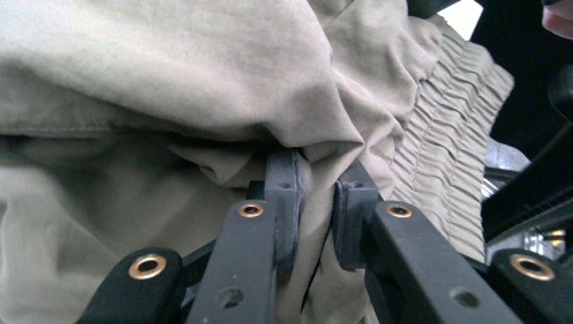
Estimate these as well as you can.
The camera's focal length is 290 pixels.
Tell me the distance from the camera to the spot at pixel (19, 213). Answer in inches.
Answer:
3.5
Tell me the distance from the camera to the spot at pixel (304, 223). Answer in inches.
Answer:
3.5
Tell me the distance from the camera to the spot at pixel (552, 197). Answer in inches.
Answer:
12.5
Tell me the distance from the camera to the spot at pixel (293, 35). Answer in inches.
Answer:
3.5
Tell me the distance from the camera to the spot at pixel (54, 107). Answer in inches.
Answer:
3.6
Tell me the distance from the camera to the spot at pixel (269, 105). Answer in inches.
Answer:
3.4
